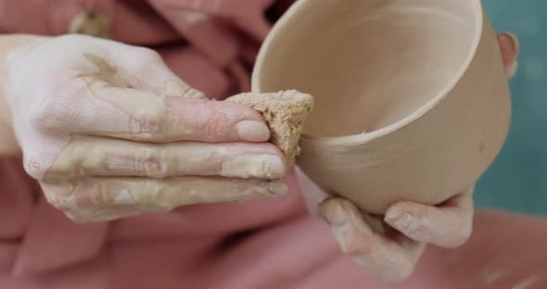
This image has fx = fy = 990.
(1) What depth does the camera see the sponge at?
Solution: ~38.6 cm
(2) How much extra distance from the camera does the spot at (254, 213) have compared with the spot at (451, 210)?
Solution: ~8.8 cm
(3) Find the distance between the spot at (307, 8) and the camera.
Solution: ~45.2 cm
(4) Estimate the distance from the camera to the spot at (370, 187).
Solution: ~42.2 cm
